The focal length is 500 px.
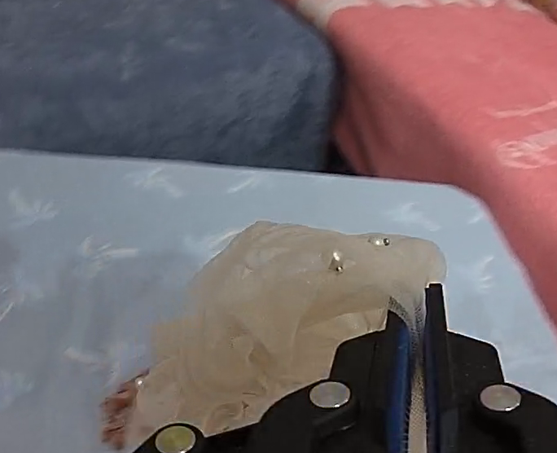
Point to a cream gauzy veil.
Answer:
(280, 331)

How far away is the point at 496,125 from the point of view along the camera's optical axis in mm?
567

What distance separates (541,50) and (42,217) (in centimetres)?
85.0

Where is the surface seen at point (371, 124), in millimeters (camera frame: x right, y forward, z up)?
(133, 704, 148)

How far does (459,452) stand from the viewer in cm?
6.9

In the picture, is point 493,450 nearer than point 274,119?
Yes

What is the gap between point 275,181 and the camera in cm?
48.9

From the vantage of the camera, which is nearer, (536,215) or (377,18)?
(536,215)

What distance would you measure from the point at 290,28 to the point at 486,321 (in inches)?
20.82

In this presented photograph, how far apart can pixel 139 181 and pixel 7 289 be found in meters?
0.16

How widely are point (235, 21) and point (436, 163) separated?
1.208 feet

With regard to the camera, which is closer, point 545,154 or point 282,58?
point 545,154

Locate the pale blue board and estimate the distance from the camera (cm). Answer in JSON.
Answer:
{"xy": [5, 290], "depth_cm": 34.9}

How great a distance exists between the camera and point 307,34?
2.394 ft

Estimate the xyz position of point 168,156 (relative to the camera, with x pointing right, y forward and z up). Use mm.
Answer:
(-145, 634, 85)

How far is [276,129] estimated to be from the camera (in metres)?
0.75

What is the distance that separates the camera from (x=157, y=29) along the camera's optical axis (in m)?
0.66

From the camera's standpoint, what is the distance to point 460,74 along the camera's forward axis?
2.097ft

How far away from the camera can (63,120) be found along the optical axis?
518 millimetres
